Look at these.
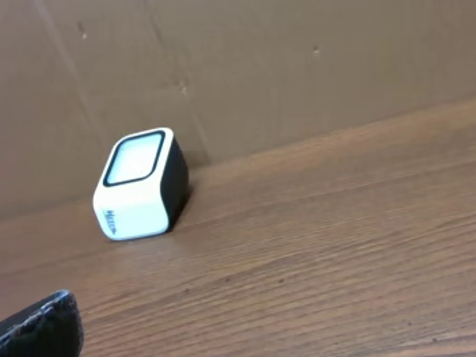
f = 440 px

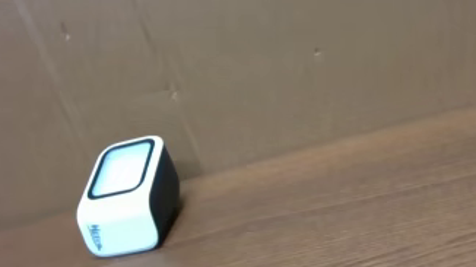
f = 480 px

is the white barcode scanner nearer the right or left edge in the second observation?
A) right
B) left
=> B
